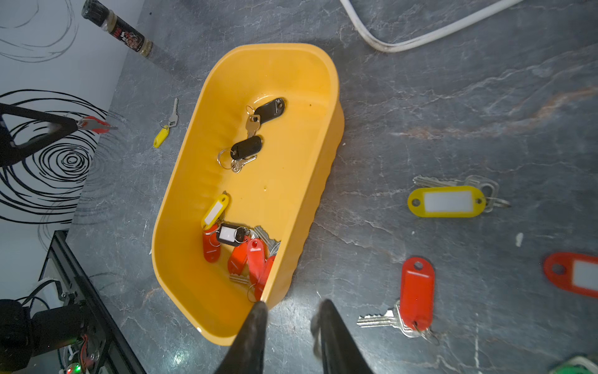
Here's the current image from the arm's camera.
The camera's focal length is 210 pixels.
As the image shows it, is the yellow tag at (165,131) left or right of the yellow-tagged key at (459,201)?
left
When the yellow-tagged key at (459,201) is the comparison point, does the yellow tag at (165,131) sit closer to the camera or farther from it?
farther
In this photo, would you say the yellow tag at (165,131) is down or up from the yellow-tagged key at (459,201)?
up
